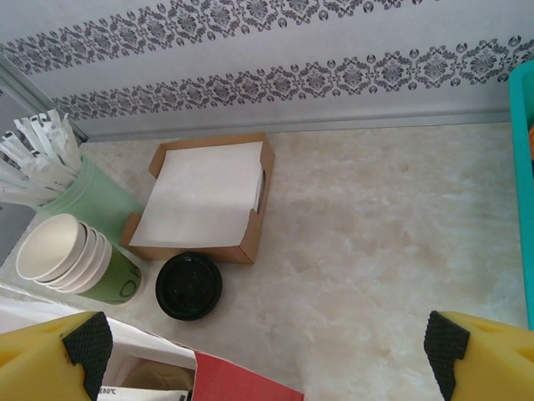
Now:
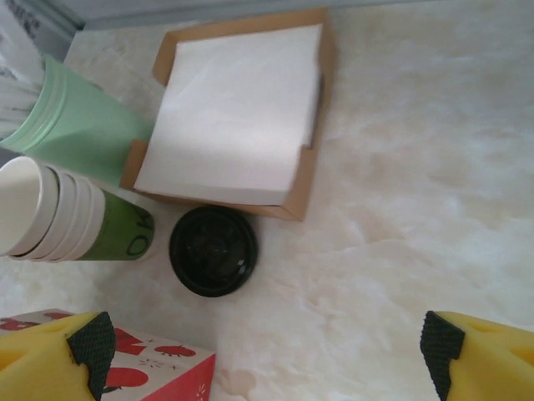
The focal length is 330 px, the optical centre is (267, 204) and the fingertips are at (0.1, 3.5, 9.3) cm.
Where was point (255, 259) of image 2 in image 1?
[220, 292]
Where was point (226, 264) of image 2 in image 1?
[198, 296]
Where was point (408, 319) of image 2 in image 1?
[325, 320]
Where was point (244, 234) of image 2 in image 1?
[212, 272]
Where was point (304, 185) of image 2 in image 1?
[254, 236]
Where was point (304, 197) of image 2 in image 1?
[254, 247]
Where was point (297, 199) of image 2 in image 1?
[249, 244]
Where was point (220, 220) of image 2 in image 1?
[194, 263]
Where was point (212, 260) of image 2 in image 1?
[187, 293]
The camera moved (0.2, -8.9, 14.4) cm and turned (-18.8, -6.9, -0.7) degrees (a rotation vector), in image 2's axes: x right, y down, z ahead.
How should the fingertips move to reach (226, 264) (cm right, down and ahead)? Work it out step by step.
Same point in image 1: (198, 296)
Lens distortion: small
Corrected for the turn = (198, 296) rotated by (18.8, 6.9, 0.7) degrees = (240, 184)
Disparity in y = 184 - 264 = -80 px
Pixels from centre = 184 - 204 = -20 px
Depth = (focal length * move down - pixels from centre * move ahead) / disparity = (330 * (-8.9) - (-20) * 14.4) / (-80) = (-2937 - (-288)) / (-80) = -2649 / (-80) = 33.1 cm
Right of the camera = (x - centre x) * depth / focal length = (226 - 267) * 33.1 / 330 = -4.1 cm
Down from the camera = (y - centre y) * depth / focal length = (264 - 204) * 33.1 / 330 = 6.0 cm
Offset = (right, down, depth) - fingertips = (-4.1, 6.0, 33.1) - (0.1, 3.5, 9.3) = (-4.2, 2.5, 23.8) cm
Between the fingers? no
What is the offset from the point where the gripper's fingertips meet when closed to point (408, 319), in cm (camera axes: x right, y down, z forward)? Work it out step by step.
Same point in image 1: (325, 320)
Lens distortion: small
Corrected for the turn = (325, 320) rotated by (18.8, 6.9, 0.7) degrees = (362, 210)
Disparity in y = 210 - 319 = -109 px
Pixels from centre = 210 - 204 = 6 px
Depth = (focal length * move down - pixels from centre * move ahead) / disparity = (330 * (-8.9) - 6 * 14.4) / (-109) = (-2937 - 86.4) / (-109) = -3023.4 / (-109) = 27.7 cm
Right of the camera: about 12.0 cm
Down from the camera: about 9.8 cm
Offset = (right, down, depth) - fingertips = (12.0, 9.8, 27.7) - (0.1, 3.5, 9.3) = (11.9, 6.3, 18.4) cm
Between the fingers? no
